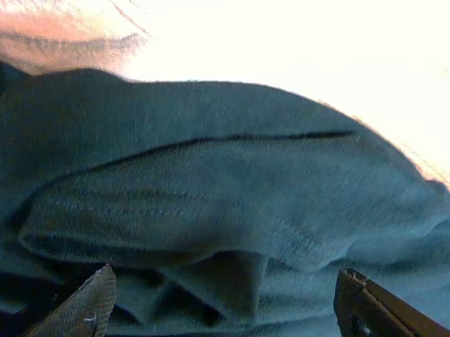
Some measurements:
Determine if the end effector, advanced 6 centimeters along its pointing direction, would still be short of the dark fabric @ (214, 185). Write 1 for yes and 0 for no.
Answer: 0
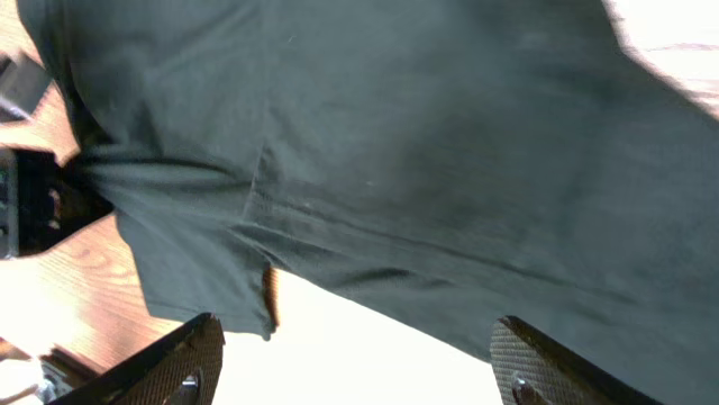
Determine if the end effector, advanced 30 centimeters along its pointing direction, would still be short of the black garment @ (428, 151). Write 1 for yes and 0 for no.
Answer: 0
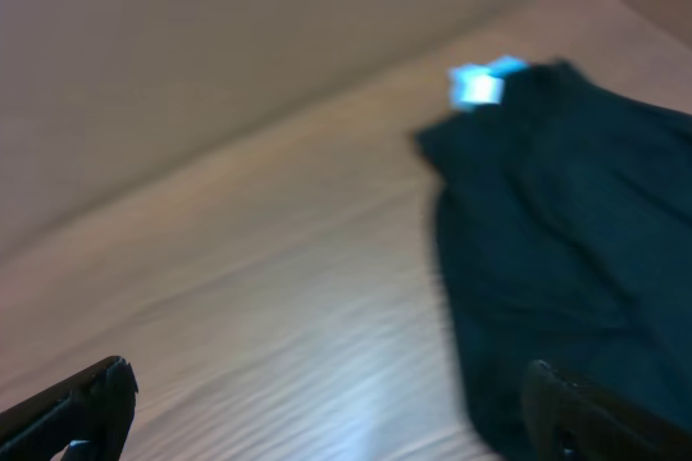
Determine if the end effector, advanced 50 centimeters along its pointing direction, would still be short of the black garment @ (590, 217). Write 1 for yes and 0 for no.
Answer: 0
